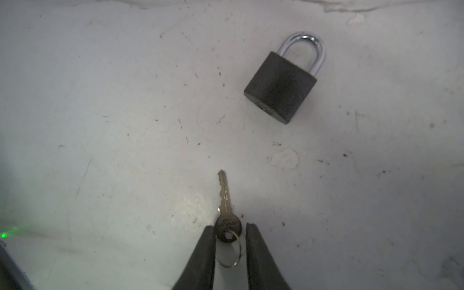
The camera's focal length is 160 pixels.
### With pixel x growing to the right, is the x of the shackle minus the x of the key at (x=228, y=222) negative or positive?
Positive.

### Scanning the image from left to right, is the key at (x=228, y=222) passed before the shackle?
Yes.

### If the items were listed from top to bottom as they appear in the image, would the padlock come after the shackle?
Yes.

